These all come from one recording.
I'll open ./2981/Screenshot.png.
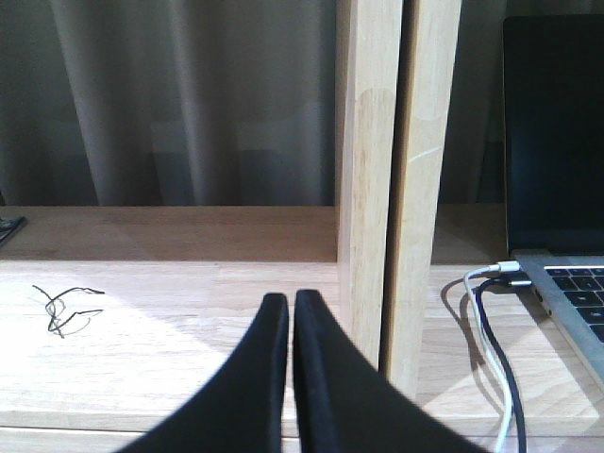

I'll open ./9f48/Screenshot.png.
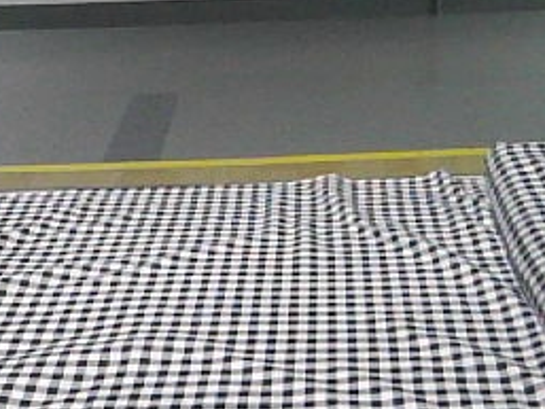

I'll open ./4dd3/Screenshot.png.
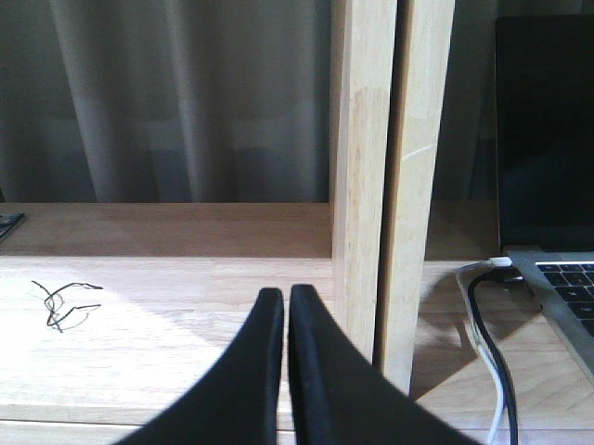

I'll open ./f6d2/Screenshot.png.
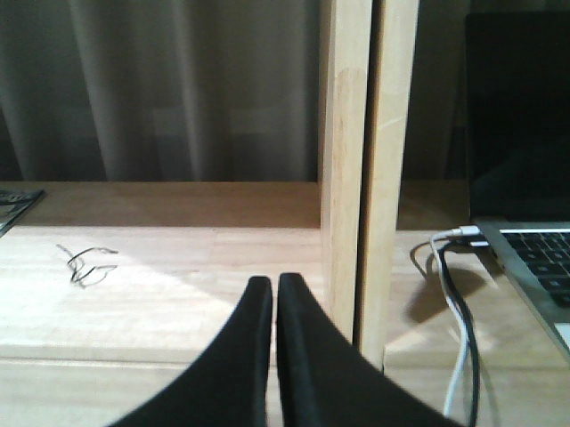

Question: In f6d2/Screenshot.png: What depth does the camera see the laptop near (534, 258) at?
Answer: 40.1cm

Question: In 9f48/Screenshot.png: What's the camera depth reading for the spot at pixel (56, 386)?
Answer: 103.0cm

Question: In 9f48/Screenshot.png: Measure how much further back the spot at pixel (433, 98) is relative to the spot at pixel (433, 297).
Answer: 255.5cm

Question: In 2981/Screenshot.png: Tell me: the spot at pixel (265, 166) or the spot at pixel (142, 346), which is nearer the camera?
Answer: The spot at pixel (142, 346)

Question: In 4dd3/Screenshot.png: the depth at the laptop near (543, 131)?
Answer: 43.7cm

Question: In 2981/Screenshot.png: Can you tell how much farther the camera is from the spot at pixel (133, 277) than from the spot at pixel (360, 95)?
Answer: 23.6cm

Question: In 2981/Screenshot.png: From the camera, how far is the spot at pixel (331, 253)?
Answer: 46.7cm

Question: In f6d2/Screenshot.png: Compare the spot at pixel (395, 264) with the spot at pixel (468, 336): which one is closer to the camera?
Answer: The spot at pixel (468, 336)

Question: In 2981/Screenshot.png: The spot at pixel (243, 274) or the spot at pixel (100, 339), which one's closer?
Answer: The spot at pixel (100, 339)

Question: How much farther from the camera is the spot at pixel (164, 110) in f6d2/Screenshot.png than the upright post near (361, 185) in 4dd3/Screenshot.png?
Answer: 43.2cm

